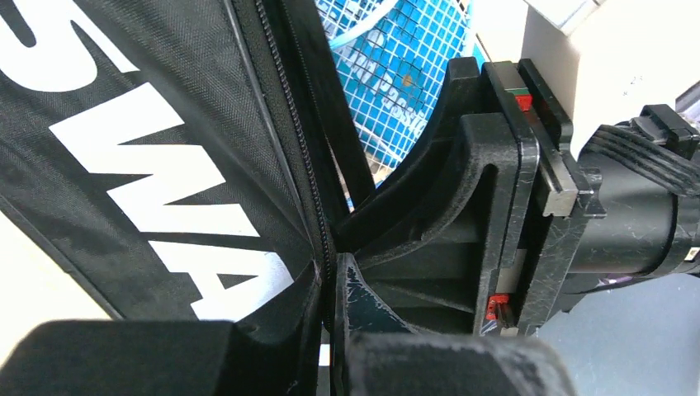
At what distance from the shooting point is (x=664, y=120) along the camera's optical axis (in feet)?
0.396

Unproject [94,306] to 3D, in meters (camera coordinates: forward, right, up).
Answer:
(0.220, -0.163, -0.066)

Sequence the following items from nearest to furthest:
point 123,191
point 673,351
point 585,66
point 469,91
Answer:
point 585,66 < point 469,91 < point 123,191 < point 673,351

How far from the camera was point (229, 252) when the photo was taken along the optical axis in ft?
0.716

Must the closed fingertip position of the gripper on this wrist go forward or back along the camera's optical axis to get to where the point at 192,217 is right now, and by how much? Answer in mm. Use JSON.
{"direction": "forward", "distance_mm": 61}

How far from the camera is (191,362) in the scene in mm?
32

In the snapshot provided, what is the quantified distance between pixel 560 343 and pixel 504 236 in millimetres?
398

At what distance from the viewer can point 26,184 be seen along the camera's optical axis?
0.188 metres

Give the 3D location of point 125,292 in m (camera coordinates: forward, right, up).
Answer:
(0.221, -0.145, -0.057)

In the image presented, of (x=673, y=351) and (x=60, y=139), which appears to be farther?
(x=673, y=351)

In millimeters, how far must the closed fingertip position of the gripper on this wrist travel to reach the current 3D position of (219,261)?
107

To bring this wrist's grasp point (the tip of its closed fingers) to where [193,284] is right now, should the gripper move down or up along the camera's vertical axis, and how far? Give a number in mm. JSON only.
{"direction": "down", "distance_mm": 28}

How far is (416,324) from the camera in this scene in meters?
0.160

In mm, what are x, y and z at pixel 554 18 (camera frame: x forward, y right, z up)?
(86, 49, 45)

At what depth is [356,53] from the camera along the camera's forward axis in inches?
9.57

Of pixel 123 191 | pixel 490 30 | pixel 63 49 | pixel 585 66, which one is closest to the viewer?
pixel 585 66

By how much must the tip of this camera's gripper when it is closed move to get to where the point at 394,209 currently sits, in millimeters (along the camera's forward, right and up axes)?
(16, 26, 21)

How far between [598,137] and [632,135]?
0.035ft

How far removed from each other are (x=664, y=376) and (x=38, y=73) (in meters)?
0.795

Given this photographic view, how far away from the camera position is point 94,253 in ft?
0.689

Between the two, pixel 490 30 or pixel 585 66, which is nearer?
pixel 585 66

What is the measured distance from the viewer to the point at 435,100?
27.3cm

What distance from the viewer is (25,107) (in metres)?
0.177

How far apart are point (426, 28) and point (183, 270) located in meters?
0.235

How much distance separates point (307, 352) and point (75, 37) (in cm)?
19.3

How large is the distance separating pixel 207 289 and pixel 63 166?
10.6 centimetres
